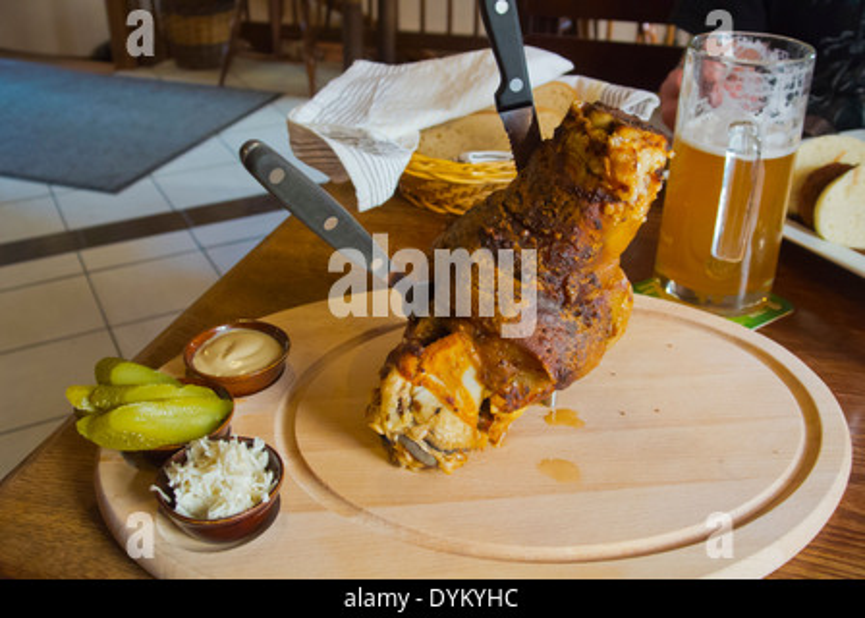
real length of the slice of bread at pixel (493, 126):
14.5 cm
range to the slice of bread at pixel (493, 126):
108.7 cm
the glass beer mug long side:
19.5 cm
